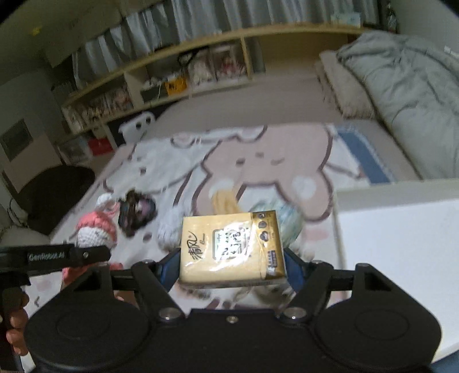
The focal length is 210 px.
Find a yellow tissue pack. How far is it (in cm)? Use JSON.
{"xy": [231, 250], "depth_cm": 12.2}
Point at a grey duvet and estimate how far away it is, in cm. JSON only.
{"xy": [402, 88], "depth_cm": 42.0}
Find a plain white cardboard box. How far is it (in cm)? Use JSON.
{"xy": [402, 228], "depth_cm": 26.5}
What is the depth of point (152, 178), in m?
0.519
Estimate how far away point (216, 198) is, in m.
0.391
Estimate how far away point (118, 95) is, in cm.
115.8
